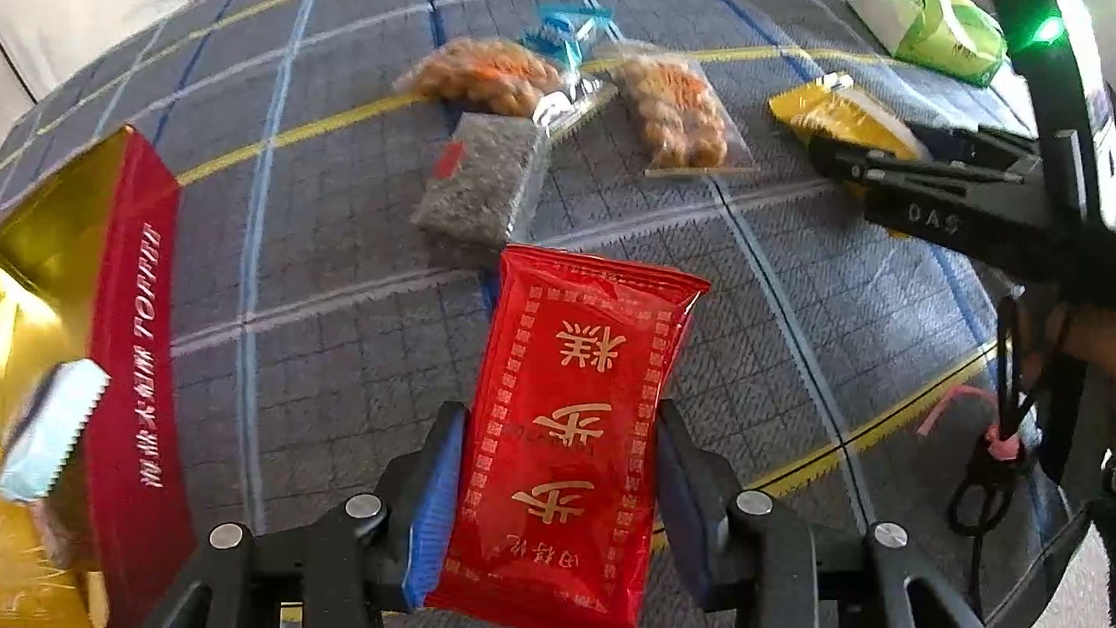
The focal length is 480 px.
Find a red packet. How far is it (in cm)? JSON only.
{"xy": [550, 543], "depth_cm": 9.2}
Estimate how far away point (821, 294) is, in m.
0.171
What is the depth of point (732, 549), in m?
0.067
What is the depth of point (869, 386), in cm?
15.2
